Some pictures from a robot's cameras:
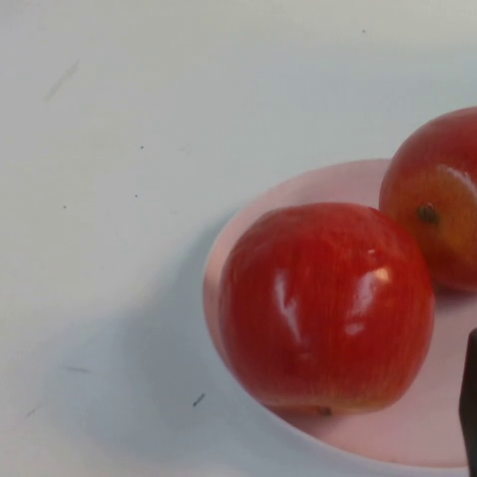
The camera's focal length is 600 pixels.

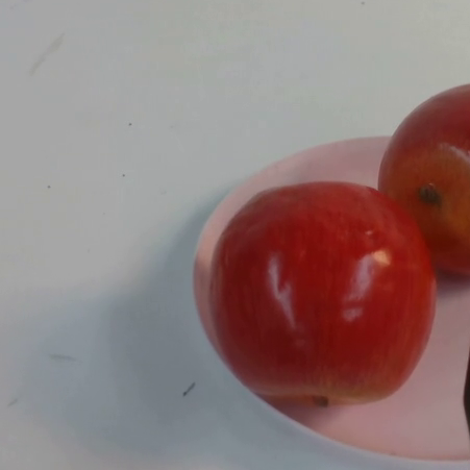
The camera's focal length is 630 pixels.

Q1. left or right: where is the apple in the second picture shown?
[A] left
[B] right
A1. [B]

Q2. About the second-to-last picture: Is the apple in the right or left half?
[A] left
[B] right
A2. [B]

